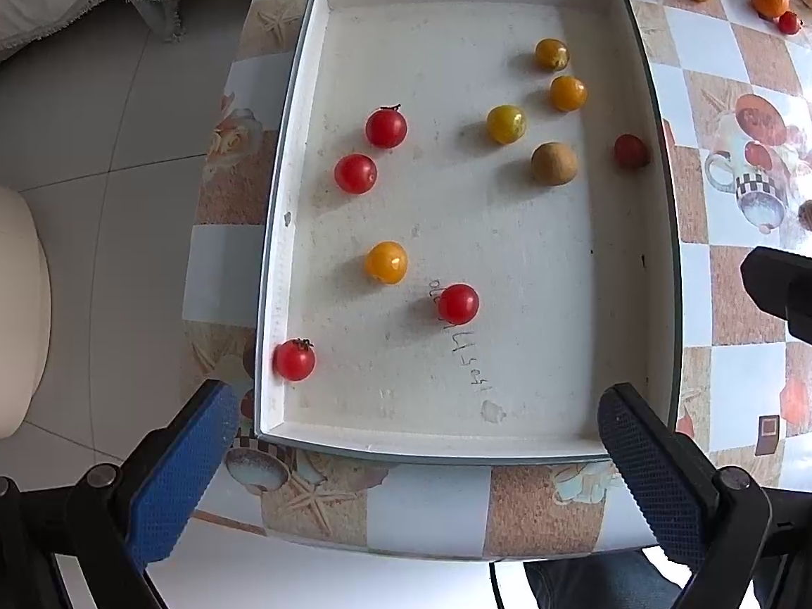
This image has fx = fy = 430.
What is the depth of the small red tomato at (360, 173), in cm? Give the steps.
Actual size ≈ 2.3 cm
Edge pixels: (333, 173), (376, 173)
Size in pixels = 376 - 333 = 43 px
Distance from the camera = focal length × actual size / size in pixels = 430 × 2.3 / 43 = 23.0 cm
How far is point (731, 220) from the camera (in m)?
0.223
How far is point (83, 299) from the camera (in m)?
0.889
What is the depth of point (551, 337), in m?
0.218
